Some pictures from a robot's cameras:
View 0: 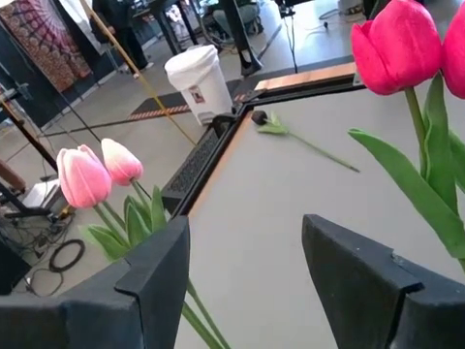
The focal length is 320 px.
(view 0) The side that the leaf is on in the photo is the right.
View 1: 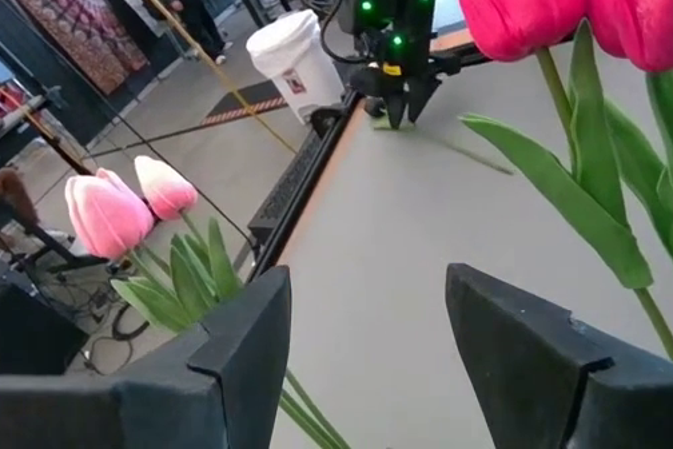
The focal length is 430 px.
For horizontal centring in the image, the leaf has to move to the left.
